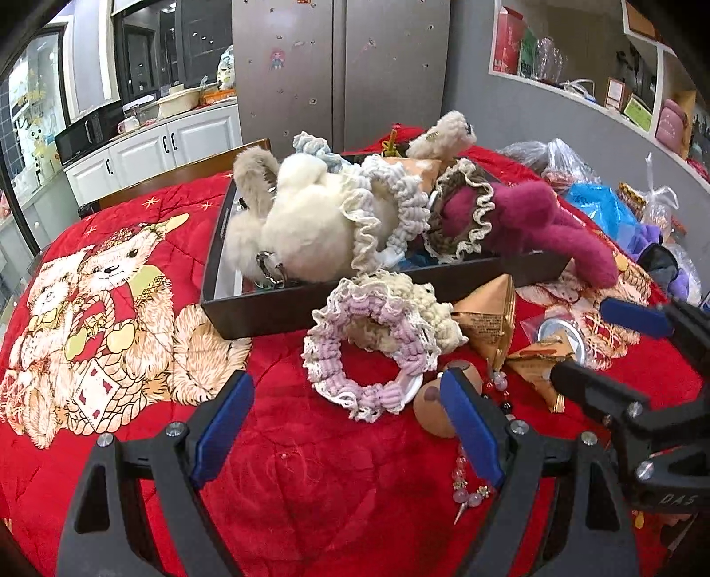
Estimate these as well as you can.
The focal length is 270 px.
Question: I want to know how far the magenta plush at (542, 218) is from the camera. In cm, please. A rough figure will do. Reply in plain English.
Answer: The depth of the magenta plush at (542, 218) is 14 cm.

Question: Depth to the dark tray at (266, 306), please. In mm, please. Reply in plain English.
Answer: The dark tray at (266, 306) is at a depth of 151 mm.

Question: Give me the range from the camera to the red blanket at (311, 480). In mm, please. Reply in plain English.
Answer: Along the camera's viewing axis, the red blanket at (311, 480) is 112 mm out.

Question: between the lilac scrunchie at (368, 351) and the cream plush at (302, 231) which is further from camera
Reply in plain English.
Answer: Of the lilac scrunchie at (368, 351) and the cream plush at (302, 231), the camera is farther from the lilac scrunchie.

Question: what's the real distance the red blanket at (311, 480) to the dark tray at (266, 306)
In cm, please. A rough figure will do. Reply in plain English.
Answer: The segment joining the red blanket at (311, 480) and the dark tray at (266, 306) has a length of 10 cm.

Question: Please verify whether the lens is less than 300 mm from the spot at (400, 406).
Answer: yep

